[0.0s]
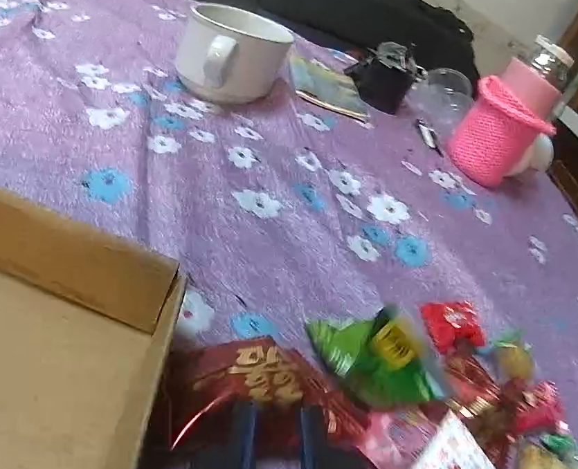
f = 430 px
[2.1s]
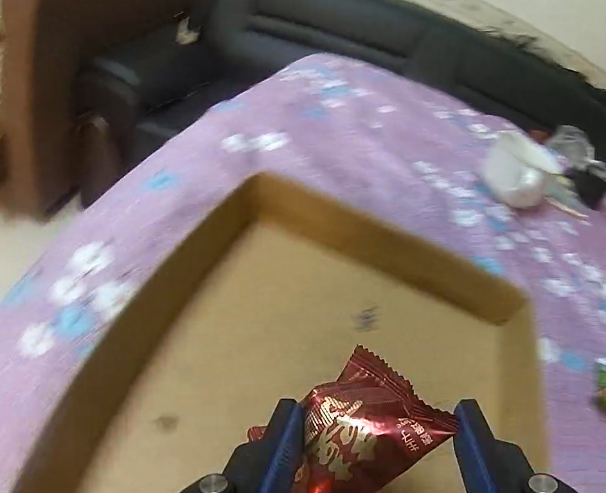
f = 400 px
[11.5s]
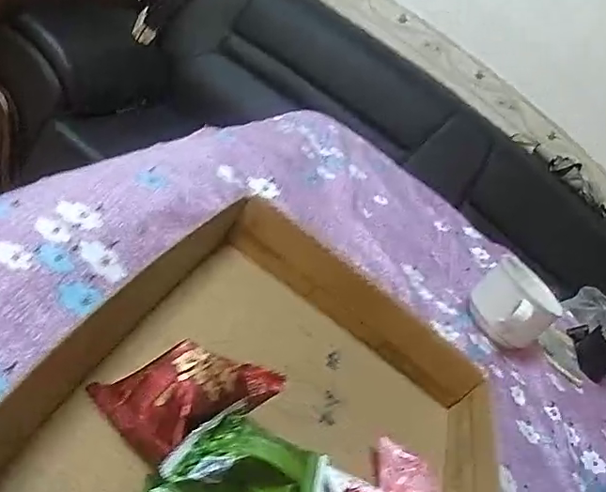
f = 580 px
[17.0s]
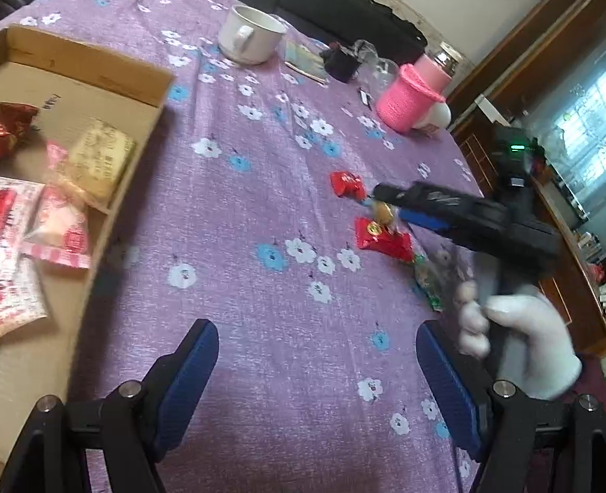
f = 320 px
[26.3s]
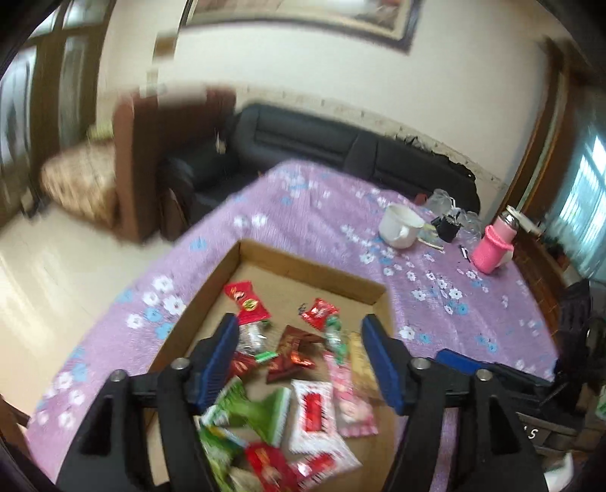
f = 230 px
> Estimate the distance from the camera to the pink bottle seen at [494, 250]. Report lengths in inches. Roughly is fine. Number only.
17
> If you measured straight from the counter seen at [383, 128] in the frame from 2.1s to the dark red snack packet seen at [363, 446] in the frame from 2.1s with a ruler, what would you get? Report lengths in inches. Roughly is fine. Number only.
16
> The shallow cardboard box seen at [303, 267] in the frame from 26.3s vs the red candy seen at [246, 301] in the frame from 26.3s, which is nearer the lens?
red candy
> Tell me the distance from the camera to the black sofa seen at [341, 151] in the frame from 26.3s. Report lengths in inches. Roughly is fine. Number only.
53
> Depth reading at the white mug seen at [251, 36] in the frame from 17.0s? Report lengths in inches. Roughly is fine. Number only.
13
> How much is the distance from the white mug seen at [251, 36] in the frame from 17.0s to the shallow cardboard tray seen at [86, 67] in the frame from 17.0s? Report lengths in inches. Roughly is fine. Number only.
8
